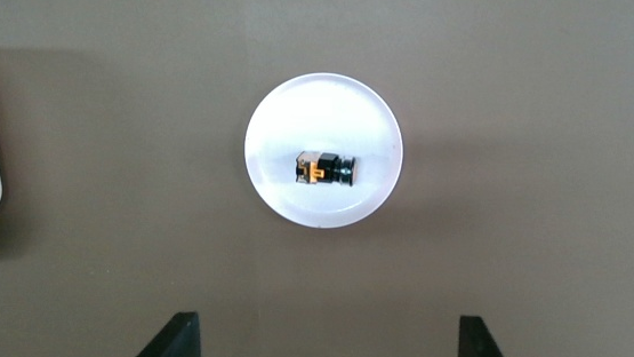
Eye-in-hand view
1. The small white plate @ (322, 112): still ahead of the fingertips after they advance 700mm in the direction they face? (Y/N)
N
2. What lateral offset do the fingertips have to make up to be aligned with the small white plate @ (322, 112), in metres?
0.033 to the left
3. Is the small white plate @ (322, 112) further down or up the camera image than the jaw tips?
up
